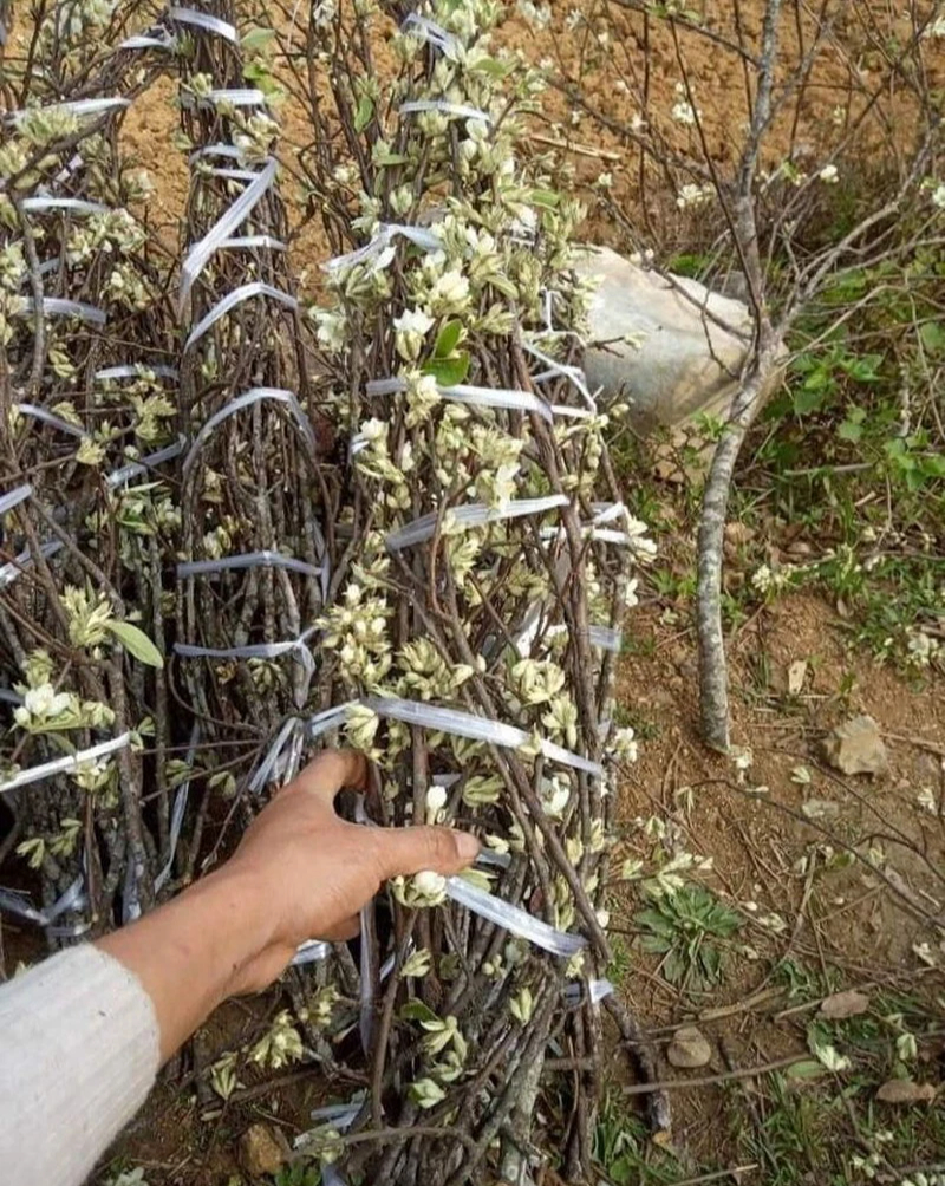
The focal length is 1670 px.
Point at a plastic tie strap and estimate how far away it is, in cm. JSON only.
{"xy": [474, 729], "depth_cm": 114.2}
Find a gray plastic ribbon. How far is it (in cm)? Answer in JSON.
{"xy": [473, 519], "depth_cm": 115.3}
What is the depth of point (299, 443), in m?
1.444
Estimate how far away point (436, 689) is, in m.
1.154
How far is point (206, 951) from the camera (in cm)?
99.7
